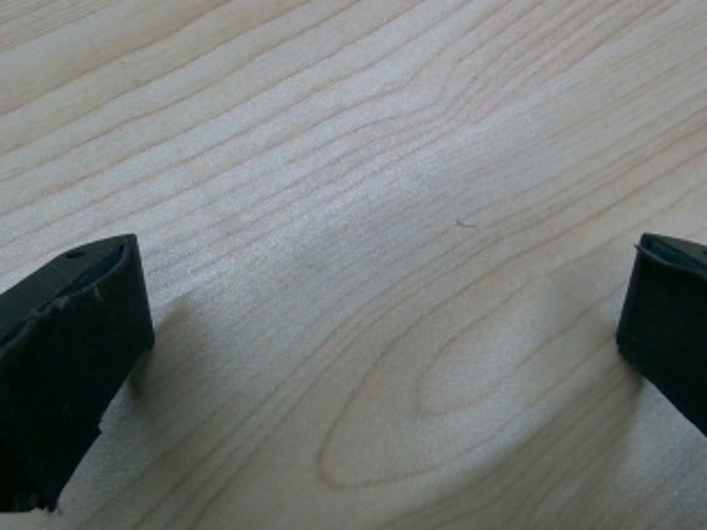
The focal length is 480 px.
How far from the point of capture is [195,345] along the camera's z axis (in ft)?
0.32

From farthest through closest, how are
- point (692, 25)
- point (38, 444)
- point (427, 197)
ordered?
point (692, 25)
point (427, 197)
point (38, 444)

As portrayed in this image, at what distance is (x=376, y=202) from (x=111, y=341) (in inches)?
2.41

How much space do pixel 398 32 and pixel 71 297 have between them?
0.349 feet

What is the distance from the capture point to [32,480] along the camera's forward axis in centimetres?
5.7

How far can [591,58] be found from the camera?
0.415 ft

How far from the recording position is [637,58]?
0.416ft

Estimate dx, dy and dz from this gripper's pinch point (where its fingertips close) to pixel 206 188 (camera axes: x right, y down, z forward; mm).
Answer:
(-38, -13, 2)

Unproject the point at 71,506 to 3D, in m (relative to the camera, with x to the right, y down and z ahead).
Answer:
(-0.051, 0.044, 0.085)

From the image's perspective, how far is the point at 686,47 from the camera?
12.8 centimetres

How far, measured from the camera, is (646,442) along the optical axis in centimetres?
9.0

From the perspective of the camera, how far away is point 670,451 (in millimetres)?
90

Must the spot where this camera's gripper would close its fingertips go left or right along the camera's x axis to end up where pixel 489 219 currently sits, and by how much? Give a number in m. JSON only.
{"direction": "right", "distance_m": 0.026}

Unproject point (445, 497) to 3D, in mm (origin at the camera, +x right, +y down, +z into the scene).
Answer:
(17, 42, 86)

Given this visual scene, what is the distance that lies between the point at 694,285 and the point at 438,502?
0.06m

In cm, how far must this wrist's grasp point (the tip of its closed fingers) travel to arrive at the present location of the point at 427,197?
1.7

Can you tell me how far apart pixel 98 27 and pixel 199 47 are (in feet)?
0.10

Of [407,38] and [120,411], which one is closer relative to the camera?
[120,411]

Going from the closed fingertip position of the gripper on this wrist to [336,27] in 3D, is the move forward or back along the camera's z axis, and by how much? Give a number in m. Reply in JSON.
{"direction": "forward", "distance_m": 0.022}

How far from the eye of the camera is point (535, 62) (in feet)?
0.41

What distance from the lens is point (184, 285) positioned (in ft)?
0.33

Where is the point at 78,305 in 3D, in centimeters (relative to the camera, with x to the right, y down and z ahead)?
(-3.8, 0.6, 6.5)

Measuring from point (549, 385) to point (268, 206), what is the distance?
2.74 inches

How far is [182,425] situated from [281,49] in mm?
95

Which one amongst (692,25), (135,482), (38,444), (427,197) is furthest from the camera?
(692,25)

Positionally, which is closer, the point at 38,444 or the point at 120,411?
the point at 38,444
